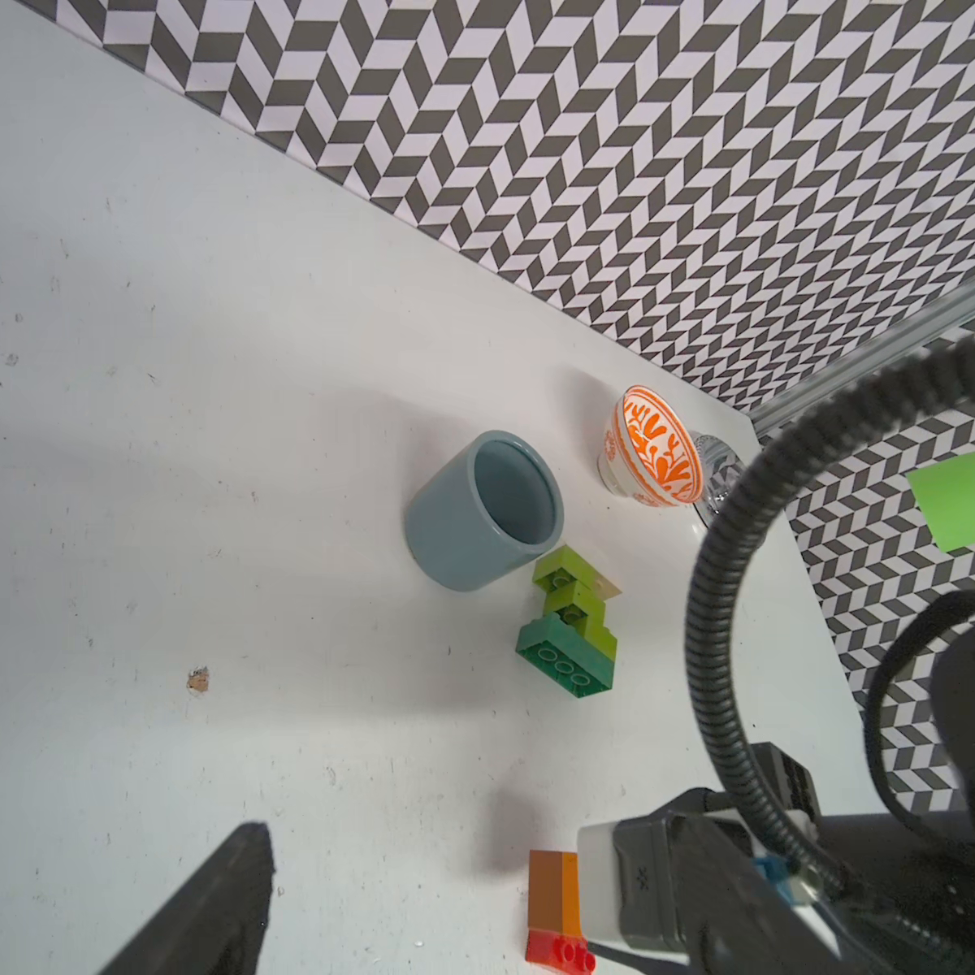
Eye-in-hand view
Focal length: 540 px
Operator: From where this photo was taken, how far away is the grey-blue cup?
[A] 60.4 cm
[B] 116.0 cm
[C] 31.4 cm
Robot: C
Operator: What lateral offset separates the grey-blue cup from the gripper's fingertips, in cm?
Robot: Right 1.0 cm.
